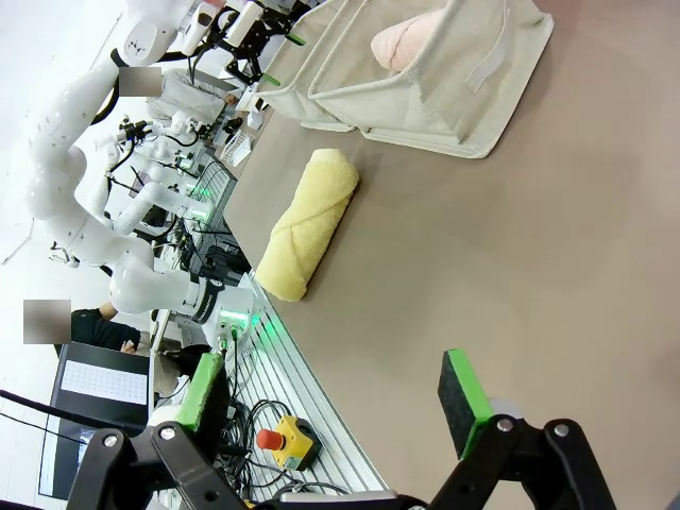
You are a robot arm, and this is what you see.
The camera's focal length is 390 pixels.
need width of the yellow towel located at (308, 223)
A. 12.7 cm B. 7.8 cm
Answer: B. 7.8 cm
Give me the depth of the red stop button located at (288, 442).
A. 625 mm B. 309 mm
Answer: A. 625 mm
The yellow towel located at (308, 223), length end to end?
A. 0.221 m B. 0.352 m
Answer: A. 0.221 m
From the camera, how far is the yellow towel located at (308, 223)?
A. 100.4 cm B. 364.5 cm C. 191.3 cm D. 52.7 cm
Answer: D. 52.7 cm
